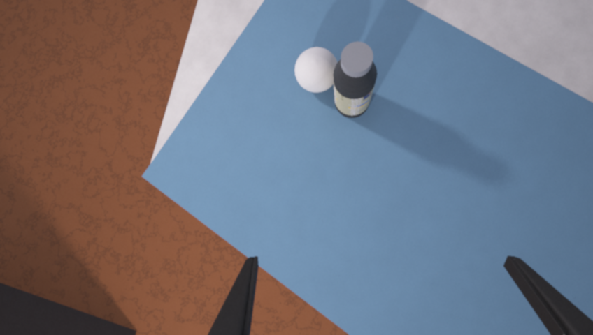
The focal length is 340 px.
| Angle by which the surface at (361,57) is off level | 0° |
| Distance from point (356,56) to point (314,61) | 104mm |
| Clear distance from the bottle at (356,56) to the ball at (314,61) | 6mm |
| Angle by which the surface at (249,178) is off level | 0° |
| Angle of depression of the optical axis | 81° |
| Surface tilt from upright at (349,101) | 0° |
